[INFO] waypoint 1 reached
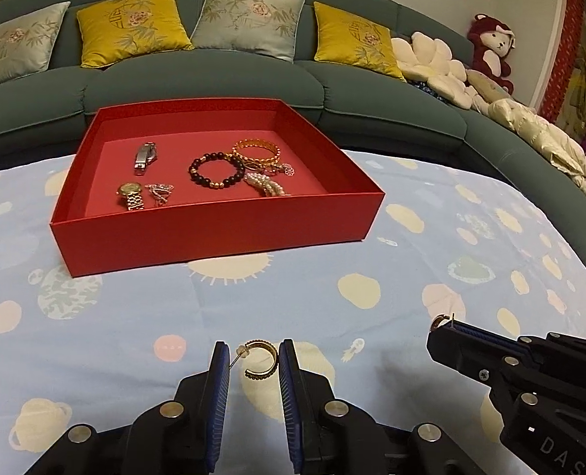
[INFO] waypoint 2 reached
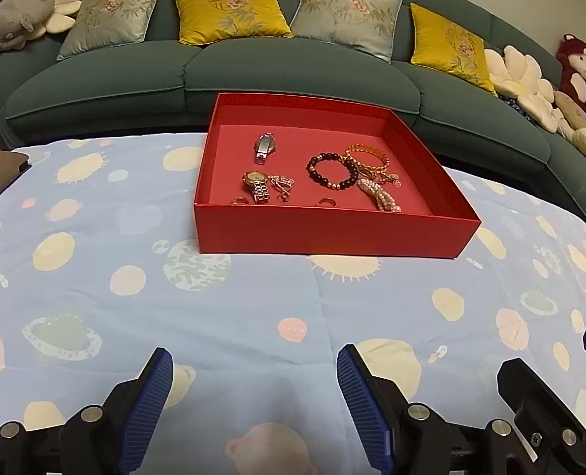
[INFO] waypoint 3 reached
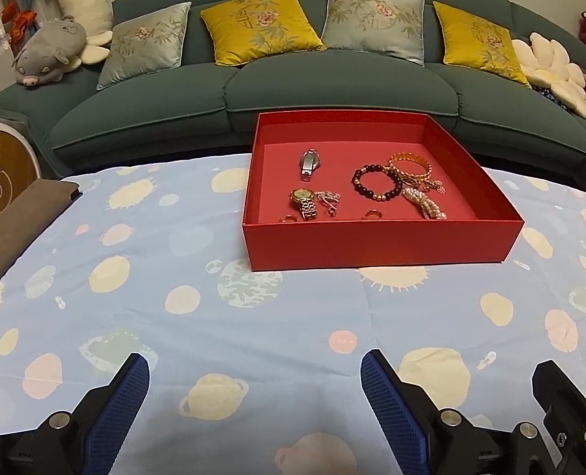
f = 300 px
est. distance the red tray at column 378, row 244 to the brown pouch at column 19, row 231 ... 441mm.
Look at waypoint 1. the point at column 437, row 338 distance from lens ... 136mm.
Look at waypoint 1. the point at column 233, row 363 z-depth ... 156mm.
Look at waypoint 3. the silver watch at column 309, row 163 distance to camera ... 341mm.
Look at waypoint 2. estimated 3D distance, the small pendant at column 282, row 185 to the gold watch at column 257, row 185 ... 32mm.
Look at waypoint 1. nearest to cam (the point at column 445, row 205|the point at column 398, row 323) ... The point at column 398, row 323.
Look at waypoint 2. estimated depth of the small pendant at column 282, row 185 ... 303mm.
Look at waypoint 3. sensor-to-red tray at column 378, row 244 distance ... 225mm.
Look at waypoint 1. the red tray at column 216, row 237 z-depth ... 200mm.
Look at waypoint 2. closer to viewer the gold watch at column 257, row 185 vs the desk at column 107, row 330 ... The desk.
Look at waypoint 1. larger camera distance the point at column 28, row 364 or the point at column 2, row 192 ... The point at column 2, row 192.
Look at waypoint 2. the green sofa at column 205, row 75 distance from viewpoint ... 747mm.
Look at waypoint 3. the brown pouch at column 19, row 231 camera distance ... 293mm.
